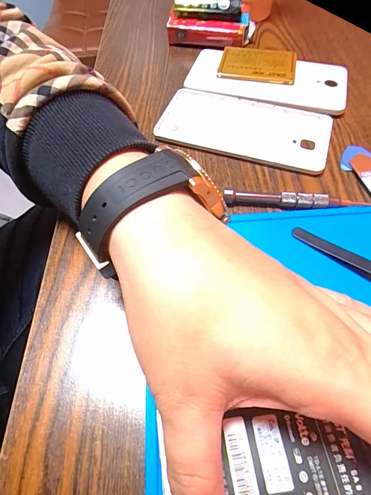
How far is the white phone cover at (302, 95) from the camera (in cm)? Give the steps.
Endpoints: (192, 65), (346, 94)
Actual size ≈ 15.4 cm
Apparent size = √((346 − 192)² + (94 − 65)²) = 157 px
Focal length ≈ 300 px
Depth = focal length × actual size ÷ apparent size = 300 × 15.4 ÷ 157 = 29.4 cm
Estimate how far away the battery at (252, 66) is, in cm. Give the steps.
Endpoints: (220, 62), (295, 68)
Actual size ≈ 7.4 cm
Apparent size = √((295 − 220)² + (68 − 62)²) = 75 px
Depth = focal length × actual size ÷ apparent size = 300 × 7.4 ÷ 75 = 29.6 cm
